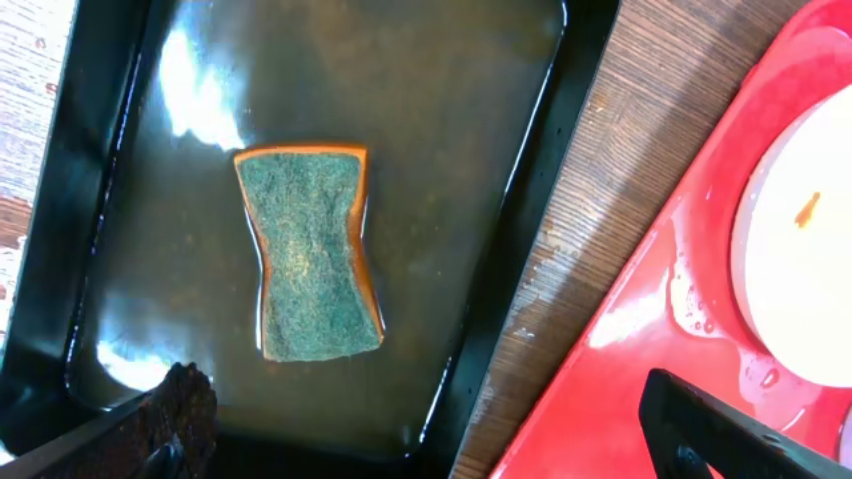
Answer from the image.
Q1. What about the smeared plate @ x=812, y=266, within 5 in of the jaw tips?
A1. No.

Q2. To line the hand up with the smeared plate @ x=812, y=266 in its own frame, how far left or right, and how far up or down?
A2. Right: 9.2 in / down: 2.3 in.

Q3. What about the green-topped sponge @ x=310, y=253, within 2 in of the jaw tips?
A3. No.

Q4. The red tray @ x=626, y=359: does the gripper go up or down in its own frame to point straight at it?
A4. Down.

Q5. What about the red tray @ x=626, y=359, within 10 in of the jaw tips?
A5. Yes.

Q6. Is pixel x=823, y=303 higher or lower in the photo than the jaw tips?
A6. Higher.

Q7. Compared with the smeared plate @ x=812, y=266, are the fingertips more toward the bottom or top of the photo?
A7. Bottom.

